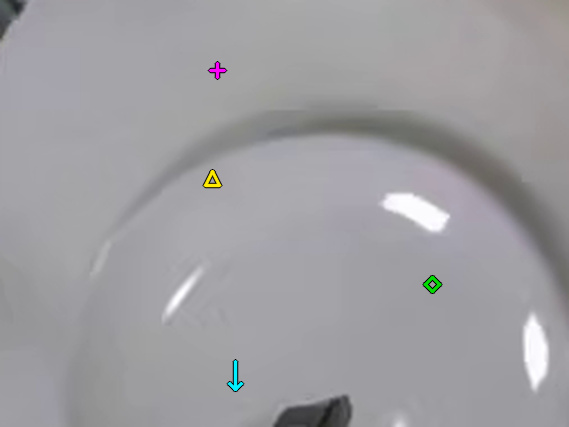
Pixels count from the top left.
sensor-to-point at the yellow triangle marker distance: 46.1 cm
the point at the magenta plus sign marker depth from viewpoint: 47.8 cm
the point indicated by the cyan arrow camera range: 47.5 cm
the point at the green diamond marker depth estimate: 45.9 cm
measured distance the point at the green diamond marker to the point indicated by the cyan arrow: 14.0 cm
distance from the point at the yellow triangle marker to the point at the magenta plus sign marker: 6.9 cm
